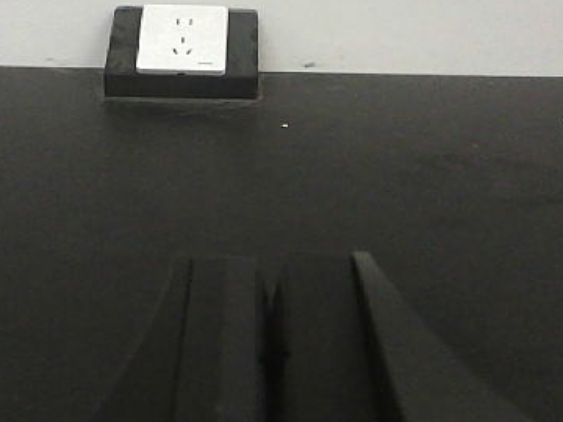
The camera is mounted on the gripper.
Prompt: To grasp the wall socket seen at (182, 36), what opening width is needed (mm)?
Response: About 85 mm

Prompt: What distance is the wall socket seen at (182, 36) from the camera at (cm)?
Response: About 76 cm

